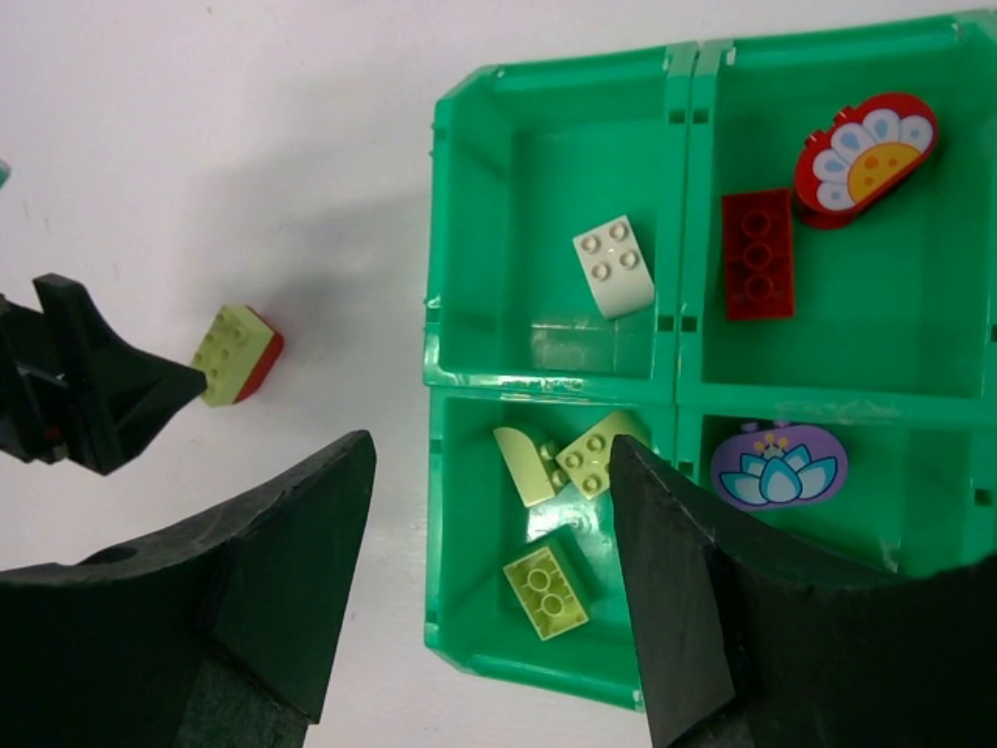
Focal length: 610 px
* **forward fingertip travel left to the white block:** 172 mm
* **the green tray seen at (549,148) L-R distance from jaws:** 26 mm right
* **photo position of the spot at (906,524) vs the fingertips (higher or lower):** lower
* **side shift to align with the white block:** 57 mm right
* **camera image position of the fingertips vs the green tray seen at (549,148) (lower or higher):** lower
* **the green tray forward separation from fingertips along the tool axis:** 246 mm
